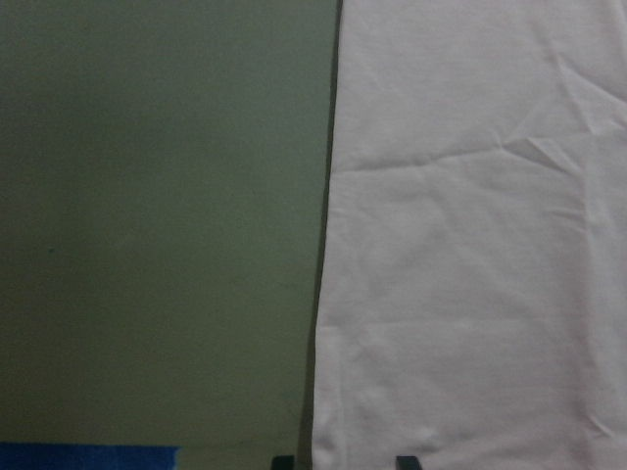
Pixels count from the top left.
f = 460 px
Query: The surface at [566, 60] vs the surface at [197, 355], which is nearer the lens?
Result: surface at [197, 355]
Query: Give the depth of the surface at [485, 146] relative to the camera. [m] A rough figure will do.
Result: 0.18
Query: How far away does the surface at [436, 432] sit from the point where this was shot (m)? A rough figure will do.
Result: 0.17
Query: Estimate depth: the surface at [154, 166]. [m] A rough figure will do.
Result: 0.17
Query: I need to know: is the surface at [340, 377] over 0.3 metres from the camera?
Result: No
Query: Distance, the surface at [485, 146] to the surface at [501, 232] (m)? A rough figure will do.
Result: 0.04
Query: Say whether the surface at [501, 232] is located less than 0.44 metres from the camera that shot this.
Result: Yes
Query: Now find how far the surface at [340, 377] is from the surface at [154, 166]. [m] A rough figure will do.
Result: 0.11
